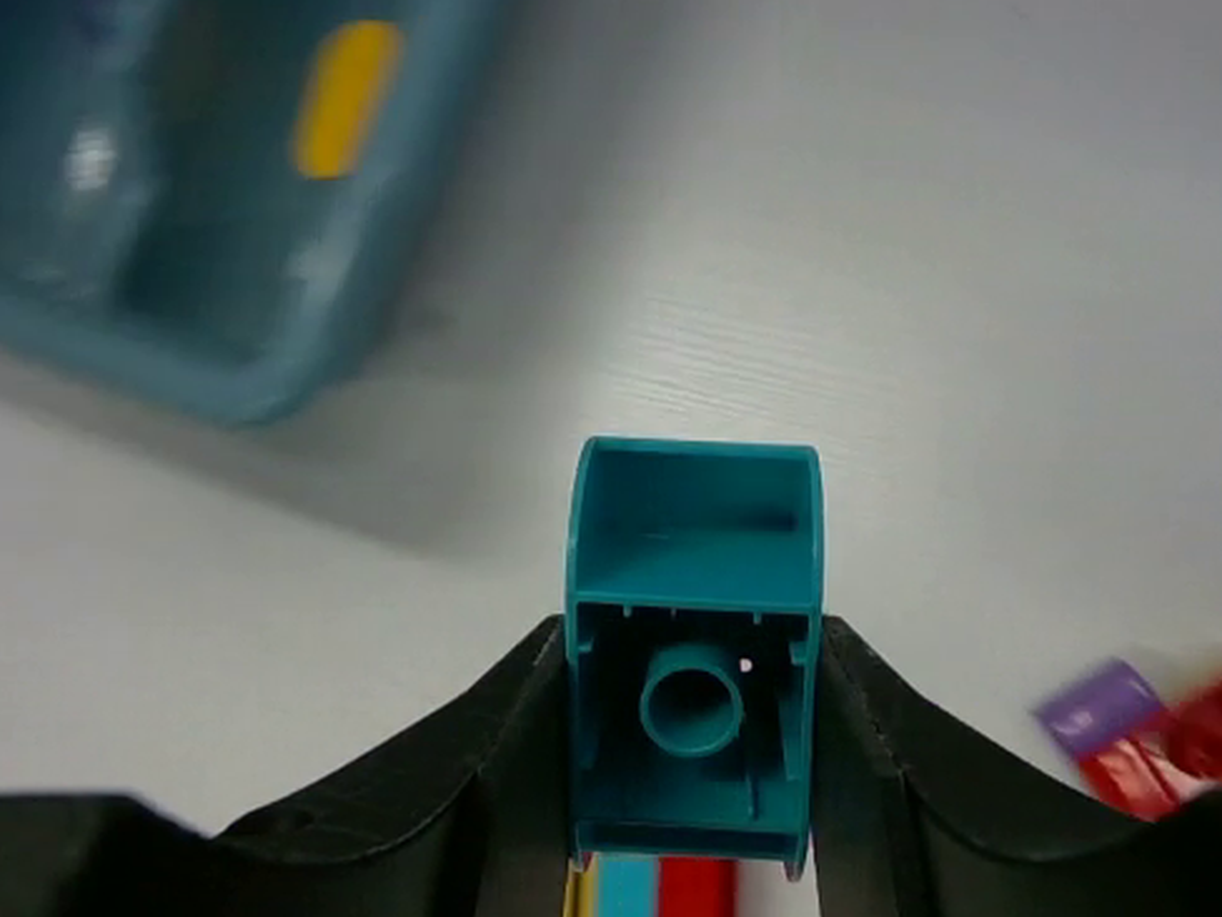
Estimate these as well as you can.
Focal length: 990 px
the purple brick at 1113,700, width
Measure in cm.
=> 3.0 centimeters.
